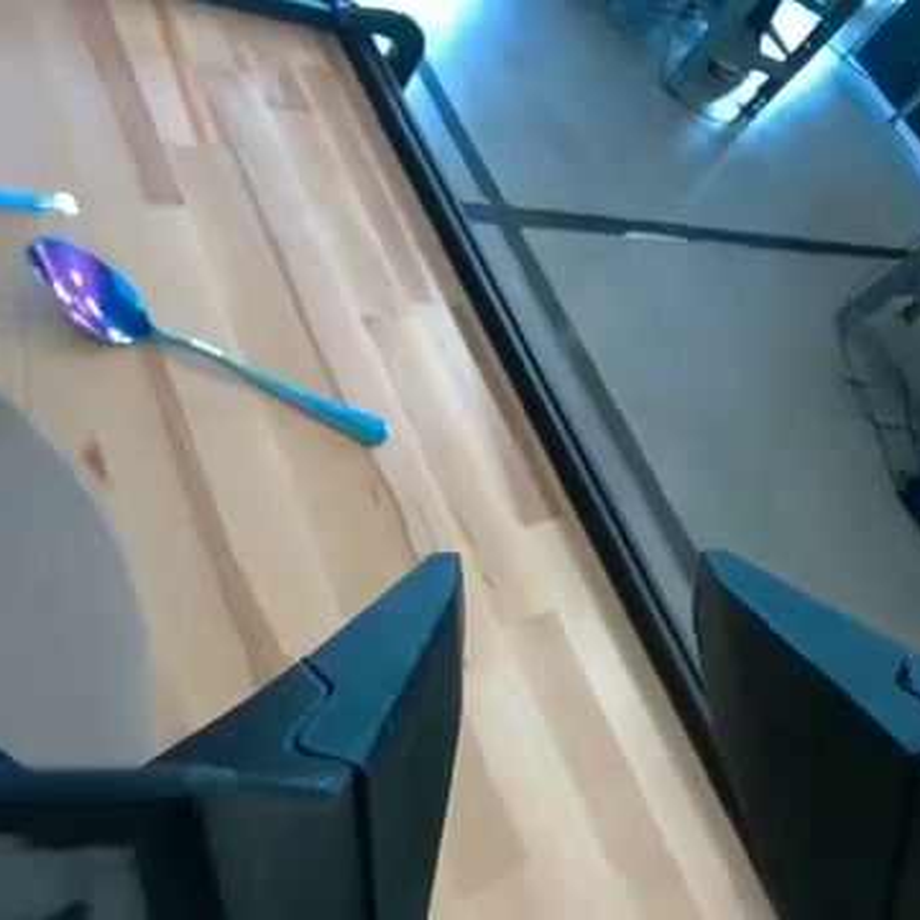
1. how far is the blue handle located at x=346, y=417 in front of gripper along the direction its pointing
~35.9 cm
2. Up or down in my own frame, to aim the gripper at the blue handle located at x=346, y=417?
Down
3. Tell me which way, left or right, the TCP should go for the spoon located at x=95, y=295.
Left
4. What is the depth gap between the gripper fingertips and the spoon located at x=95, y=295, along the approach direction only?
~31.8 cm
